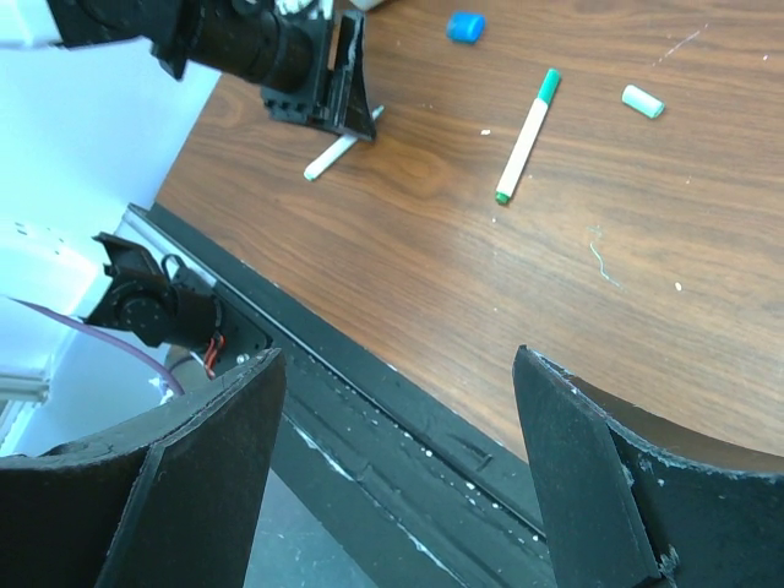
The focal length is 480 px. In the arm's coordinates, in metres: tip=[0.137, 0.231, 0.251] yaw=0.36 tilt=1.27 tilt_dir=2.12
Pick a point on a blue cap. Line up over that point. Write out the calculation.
Blue cap: pixel (463, 30)
Spot straight below the gripper: (568, 422)
Offset right in the image ≈ -0.051 m
Offset up in the image ≈ 0.369 m
Image right, in the arm's axes = (cos(yaw), sin(yaw)) = (cos(0.36), sin(0.36)) = (0.936, 0.352)
Image up, in the arm's axes = (-sin(yaw), cos(yaw)) = (-0.352, 0.936)
Move = offset right × image right + offset up × image up = -0.051 × (0.936, 0.352) + 0.369 × (-0.352, 0.936) = (-0.178, 0.327) m
Goal = tip + move = (0.137, 0.231) + (-0.178, 0.327) = (-0.041, 0.558) m
Distance to move = √((-0.178)² + 0.327²) = 0.372 m
Lined up before moving (within 0.02 m)? 0.372 ≥ 0.02, so no
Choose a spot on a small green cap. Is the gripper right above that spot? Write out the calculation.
Small green cap: pixel (551, 80)
Spot straight below the gripper: (568, 422)
Offset right in the image ≈ 0.021 m (measured in the arm's xy plane; from this camera angle, the point appears left of the landing spot)
Offset up in the image ≈ 0.280 m
Image right, in the arm's axes = (cos(yaw), sin(yaw)) = (cos(0.36), sin(0.36)) = (0.936, 0.352)
Image up, in the arm's axes = (-sin(yaw), cos(yaw)) = (-0.352, 0.936)
Move = offset right × image right + offset up × image up = 0.021 × (0.936, 0.352) + 0.280 × (-0.352, 0.936) = (-0.079, 0.269) m
Goal = tip + move = (0.137, 0.231) + (-0.079, 0.269) = (0.058, 0.500) m
Distance to move = √((-0.079)² + 0.269²) = 0.280 m
Lined up (within 0.02 m)? 0.280 ≥ 0.02, so no
